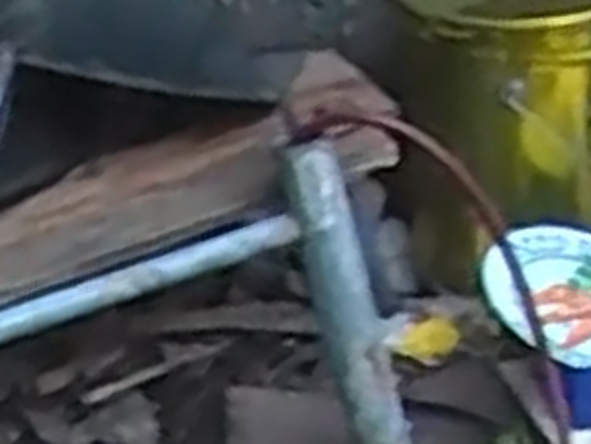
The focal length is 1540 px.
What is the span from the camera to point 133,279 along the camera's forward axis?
49.40 inches

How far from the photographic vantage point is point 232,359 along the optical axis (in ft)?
5.206

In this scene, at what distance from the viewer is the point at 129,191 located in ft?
4.600

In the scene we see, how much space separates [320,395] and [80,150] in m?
0.341

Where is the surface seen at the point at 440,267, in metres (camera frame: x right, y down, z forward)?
(0.163, 0.050, 1.735)

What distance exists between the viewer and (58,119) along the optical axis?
4.595ft

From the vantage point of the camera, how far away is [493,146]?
5.361 feet

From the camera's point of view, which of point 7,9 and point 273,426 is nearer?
point 7,9

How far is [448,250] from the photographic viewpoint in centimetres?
170.6

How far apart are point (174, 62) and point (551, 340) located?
1.422ft

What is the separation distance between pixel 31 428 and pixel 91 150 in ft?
1.004

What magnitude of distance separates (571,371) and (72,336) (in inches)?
20.41

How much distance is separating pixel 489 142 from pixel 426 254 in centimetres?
16.5

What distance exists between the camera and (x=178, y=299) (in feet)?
5.423

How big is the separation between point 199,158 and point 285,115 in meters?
0.102

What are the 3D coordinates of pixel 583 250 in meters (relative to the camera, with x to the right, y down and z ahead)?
(0.283, 0.028, 1.517)

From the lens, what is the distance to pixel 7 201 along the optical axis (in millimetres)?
1454

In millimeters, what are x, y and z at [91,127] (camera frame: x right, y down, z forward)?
(-188, -86, 1412)

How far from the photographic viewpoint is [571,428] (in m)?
1.419
